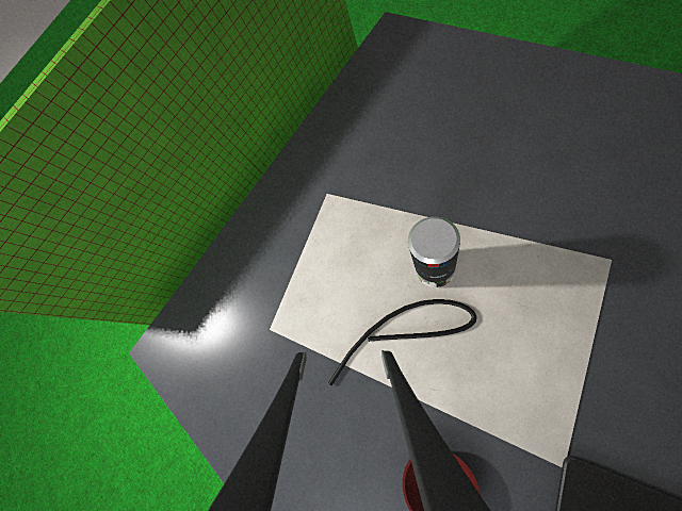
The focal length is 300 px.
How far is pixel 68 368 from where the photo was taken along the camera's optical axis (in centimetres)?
156.0

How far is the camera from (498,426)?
0.357 meters

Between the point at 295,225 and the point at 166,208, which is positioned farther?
the point at 166,208

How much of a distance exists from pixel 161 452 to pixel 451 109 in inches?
64.03

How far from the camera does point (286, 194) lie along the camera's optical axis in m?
0.556

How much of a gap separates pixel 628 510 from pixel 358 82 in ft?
2.308

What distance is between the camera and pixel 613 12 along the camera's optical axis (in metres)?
1.226

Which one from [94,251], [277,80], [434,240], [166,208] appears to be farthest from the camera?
[277,80]

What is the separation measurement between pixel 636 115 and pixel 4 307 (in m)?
0.982

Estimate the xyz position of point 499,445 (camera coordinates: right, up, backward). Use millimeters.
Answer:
(187, -225, -353)

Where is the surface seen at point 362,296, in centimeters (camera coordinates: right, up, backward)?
(3.3, -6.2, -45.4)

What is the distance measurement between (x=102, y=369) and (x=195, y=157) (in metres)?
1.487

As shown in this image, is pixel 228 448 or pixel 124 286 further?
pixel 124 286

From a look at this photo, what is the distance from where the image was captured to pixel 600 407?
33.6cm

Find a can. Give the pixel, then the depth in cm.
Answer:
(434,250), 30.7 cm

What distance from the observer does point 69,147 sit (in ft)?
1.424

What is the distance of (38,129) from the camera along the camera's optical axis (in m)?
0.400

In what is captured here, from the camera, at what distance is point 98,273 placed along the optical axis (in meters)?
0.559
